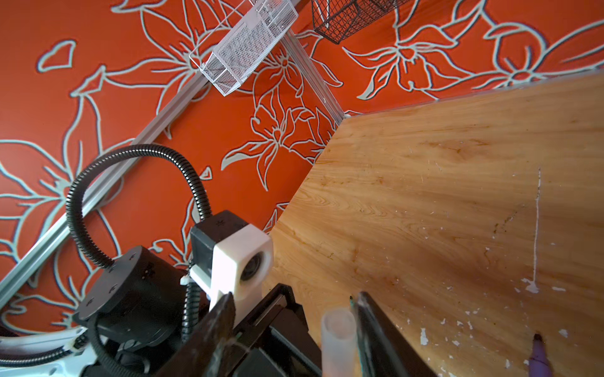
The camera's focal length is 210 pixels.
What's the left-right separation from the fingertips to the purple pen at (538, 362)? Reply in plain English.
Answer:
Maybe 247 millimeters right.
Compute the up-down displacement of the purple pen at (538, 362) from the gripper's pointing axis in the gripper's own frame. Reply in plain English.
Answer:
Around 161 millimeters down, I think.
